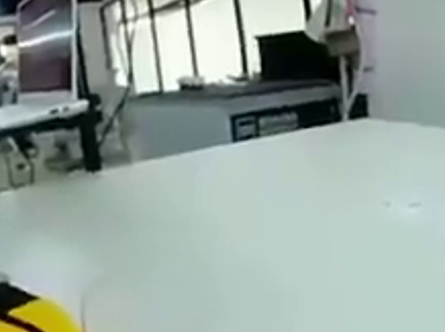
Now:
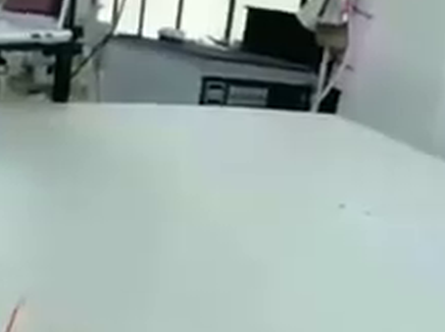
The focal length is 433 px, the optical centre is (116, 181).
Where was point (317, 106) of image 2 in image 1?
[347, 115]
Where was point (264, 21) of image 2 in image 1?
[276, 46]
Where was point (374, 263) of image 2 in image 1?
[422, 246]
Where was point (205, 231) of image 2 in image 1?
[249, 257]
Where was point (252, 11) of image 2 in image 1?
[262, 40]
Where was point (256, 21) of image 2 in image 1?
[268, 49]
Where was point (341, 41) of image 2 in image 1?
[353, 45]
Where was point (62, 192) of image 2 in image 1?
[106, 251]
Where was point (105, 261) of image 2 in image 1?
[155, 305]
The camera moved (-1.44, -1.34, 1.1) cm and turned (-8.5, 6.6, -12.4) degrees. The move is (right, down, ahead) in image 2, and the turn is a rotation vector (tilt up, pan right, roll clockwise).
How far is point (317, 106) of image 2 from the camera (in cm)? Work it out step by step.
Same point in image 1: (347, 115)
Lens distortion: too large to triangulate
Estimated depth ~ 286.6 cm
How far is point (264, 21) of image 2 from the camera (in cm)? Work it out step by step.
Same point in image 1: (276, 46)
Lens distortion: too large to triangulate
Estimated depth ~ 383.0 cm
